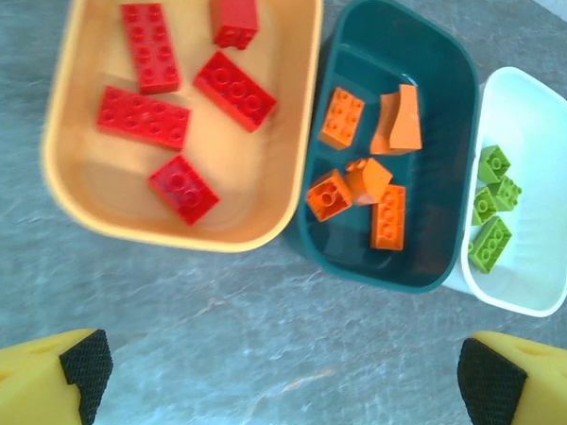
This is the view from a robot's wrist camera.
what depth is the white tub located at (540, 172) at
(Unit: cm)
Around 44.9cm.
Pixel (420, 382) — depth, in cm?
Around 38.9cm.
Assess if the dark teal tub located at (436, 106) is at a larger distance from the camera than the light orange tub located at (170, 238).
Yep.
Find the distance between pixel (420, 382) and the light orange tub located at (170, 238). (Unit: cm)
Around 31.1cm.
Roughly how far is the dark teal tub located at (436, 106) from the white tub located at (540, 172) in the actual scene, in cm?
Around 17.0cm.
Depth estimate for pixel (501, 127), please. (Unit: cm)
Around 45.2cm.
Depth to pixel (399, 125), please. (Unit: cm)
Around 35.8cm.
